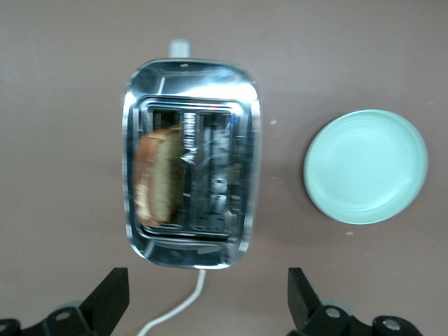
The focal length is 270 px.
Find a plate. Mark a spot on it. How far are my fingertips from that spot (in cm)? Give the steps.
Where the fingertips would meet: pixel (209, 273), depth ≈ 16.4 cm
Plate: pixel (366, 166), depth ≈ 47.3 cm
Ahead = object depth − fingertip depth = 47.3 − 16.4 = 30.9 cm
Right of the fingertips ≈ 25.6 cm
Down from the fingertips ≈ -7.1 cm
Total distance = √(ahead² + right² + down²) = √(30.9² + 25.6² + (-7.1)²) = 40.8 cm
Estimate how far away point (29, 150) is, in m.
0.504
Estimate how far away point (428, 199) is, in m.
0.487
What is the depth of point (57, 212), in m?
0.526
